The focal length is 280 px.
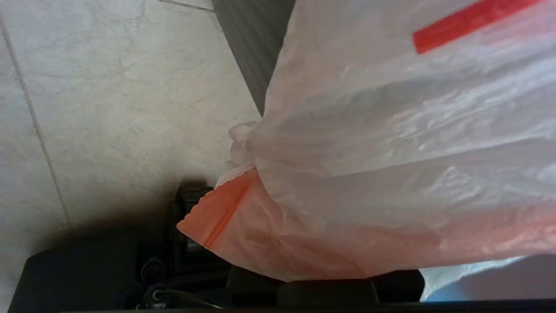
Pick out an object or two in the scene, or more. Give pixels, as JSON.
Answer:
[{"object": "new bag", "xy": [391, 152]}]

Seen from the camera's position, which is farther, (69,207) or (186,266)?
(69,207)

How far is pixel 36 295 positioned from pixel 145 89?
30.6 cm

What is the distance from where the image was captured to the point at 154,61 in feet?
1.043

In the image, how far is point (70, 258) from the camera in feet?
1.334

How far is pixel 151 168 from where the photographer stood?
1.408 feet

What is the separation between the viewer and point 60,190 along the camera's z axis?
0.413 m

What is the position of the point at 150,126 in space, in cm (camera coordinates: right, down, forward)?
(-16.7, -4.4, 37.7)

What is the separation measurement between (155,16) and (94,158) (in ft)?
0.719

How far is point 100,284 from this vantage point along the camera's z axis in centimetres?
35.0

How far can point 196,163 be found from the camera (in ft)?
1.471

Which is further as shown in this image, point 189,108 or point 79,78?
point 189,108

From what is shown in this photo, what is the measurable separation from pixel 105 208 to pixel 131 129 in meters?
0.175

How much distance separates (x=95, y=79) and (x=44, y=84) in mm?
50

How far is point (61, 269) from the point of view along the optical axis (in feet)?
1.272

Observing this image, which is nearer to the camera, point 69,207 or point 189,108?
point 189,108

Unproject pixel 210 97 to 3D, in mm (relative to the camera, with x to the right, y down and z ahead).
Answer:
(-88, -83, 375)

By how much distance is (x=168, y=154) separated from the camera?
0.419m
